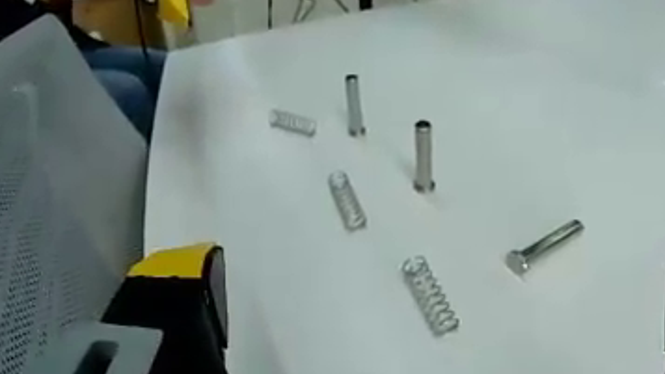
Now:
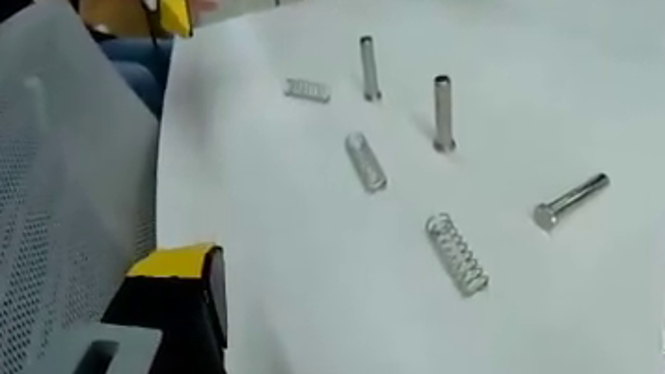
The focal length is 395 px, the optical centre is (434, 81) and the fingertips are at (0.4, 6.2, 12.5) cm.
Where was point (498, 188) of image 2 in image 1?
[475, 230]
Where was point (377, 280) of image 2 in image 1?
[354, 317]
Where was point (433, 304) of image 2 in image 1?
[408, 343]
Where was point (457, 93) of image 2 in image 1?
[437, 136]
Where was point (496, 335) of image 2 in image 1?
out of view
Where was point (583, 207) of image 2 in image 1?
[556, 253]
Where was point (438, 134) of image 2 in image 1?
[418, 176]
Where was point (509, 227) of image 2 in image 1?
[483, 271]
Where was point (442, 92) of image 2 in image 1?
[423, 137]
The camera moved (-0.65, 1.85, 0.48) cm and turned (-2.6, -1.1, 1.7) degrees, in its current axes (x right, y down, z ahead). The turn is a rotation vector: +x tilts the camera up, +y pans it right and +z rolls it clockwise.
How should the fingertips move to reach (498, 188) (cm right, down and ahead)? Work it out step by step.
In image 1: (475, 230)
Lens distortion: too large to triangulate
Depth ≈ 25.3 cm
Right of the camera ≈ 4.3 cm
Down from the camera ≈ 7.2 cm
Offset = (right, down, depth) - fingertips = (4.3, 7.2, 25.3) - (0.4, 6.2, 12.5) = (3.9, 1.0, 12.8) cm
Between the fingers? no
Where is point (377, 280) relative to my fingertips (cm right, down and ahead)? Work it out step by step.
In image 1: (354, 317)
Lens distortion: too large to triangulate
Depth ≈ 19.3 cm
Right of the camera ≈ -3.1 cm
Down from the camera ≈ 10.8 cm
Offset = (right, down, depth) - fingertips = (-3.1, 10.8, 19.3) - (0.4, 6.2, 12.5) = (-3.5, 4.6, 6.8) cm
Between the fingers? no
